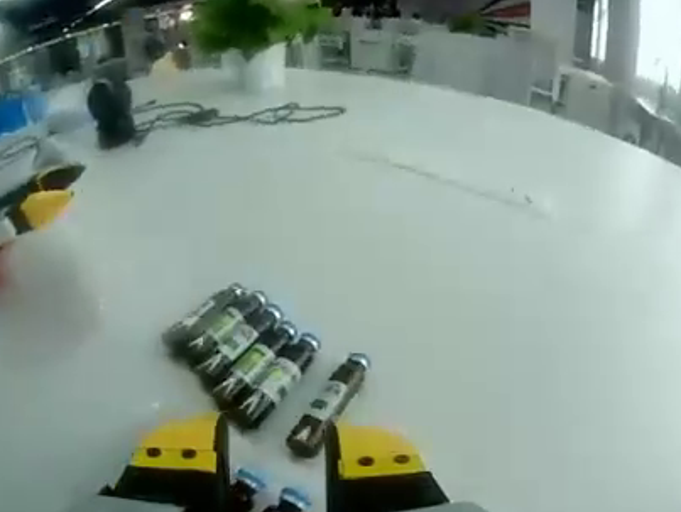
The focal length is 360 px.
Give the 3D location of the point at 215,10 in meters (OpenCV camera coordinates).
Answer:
(-0.291, -0.618, 0.703)

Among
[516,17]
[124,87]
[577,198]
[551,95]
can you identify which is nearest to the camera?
[577,198]

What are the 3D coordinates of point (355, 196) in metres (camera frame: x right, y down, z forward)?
(0.018, -0.066, 0.396)

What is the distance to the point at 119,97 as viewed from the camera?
535 mm

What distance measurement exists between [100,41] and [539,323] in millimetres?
6285

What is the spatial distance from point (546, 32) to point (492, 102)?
4653mm

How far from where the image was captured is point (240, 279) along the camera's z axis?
0.28 metres

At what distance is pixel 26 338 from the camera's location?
8.21 inches

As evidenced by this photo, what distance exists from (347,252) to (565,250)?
0.23 m

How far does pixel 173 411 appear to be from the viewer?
7.19 inches

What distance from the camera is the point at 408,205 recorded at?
0.38 metres

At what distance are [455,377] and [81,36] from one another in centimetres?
631.1

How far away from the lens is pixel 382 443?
8.7 cm

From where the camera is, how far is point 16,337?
0.21m

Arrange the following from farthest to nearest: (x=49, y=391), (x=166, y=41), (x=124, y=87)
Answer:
1. (x=166, y=41)
2. (x=124, y=87)
3. (x=49, y=391)

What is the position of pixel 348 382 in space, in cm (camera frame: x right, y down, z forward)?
(0.6, 7.0, 18.9)

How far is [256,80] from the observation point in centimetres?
85.6

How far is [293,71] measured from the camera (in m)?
1.16

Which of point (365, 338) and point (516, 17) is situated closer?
point (365, 338)

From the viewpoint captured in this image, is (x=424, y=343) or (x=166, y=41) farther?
(x=166, y=41)

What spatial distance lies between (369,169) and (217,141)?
281 mm

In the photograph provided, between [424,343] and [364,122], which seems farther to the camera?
[364,122]

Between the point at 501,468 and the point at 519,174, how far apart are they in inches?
16.12
